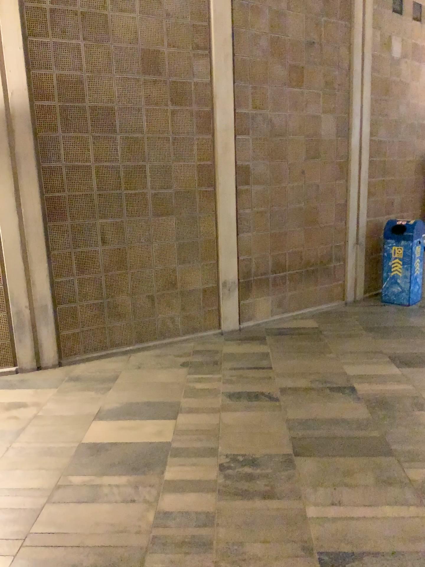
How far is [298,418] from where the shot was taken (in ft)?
10.6

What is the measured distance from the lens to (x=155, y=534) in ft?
7.36

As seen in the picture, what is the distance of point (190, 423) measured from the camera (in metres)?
3.26

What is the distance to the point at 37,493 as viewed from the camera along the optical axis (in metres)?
2.55

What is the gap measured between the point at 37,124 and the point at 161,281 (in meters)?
1.82

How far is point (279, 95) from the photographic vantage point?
4.98 meters

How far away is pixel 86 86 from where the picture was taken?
410 cm

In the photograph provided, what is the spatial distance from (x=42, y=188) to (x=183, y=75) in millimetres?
1708

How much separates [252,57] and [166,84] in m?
1.05

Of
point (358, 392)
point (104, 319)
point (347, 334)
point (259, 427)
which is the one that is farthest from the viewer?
point (347, 334)

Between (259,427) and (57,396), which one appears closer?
(259,427)

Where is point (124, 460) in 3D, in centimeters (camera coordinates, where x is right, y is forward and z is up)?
(-53, 283, -111)

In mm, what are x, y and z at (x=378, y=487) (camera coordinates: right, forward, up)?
(888, 2498, -1117)

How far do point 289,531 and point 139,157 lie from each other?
11.0 ft

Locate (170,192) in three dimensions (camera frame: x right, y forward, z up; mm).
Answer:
(-404, 4609, 830)

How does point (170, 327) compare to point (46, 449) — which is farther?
point (170, 327)

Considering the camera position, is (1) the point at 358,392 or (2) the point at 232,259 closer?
(1) the point at 358,392

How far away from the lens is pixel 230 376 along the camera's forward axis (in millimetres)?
4016

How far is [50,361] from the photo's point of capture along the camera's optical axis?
434 cm

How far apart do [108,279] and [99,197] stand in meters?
0.77

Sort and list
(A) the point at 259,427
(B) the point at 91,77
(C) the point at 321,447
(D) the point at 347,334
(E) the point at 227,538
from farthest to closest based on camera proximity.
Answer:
(D) the point at 347,334 → (B) the point at 91,77 → (A) the point at 259,427 → (C) the point at 321,447 → (E) the point at 227,538

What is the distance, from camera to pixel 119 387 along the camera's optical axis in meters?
3.87

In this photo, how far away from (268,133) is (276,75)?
60 centimetres
